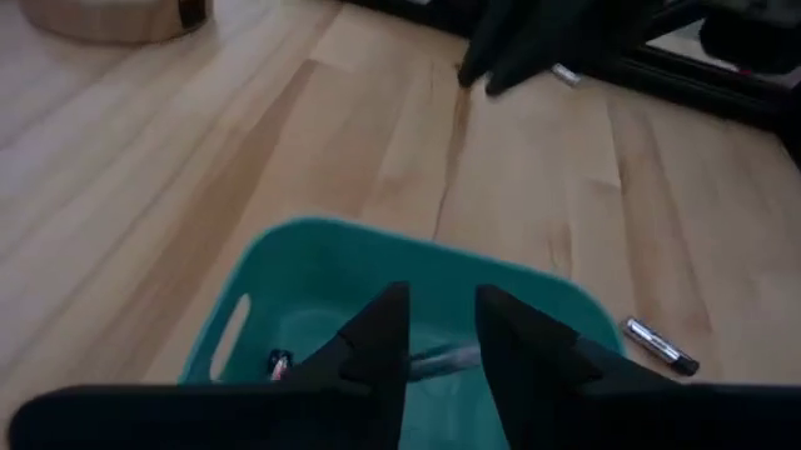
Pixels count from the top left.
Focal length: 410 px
What's the forward offset of the teal tray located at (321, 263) from the fingertips along the tool axis (m)? Answer: Roughly 0.074m.
For pointing straight at the black-and-copper battery located at (643, 335), is the needed shift up or down in the camera frame? Answer: Down.
sideways offset the teal tray vs gripper
Report lengths in m. Answer: 0.048m to the left.
Would the hand remain short of the black-and-copper battery located at (643, 335) following a 0.2m forward move along its axis? Answer yes or no. Answer: No.
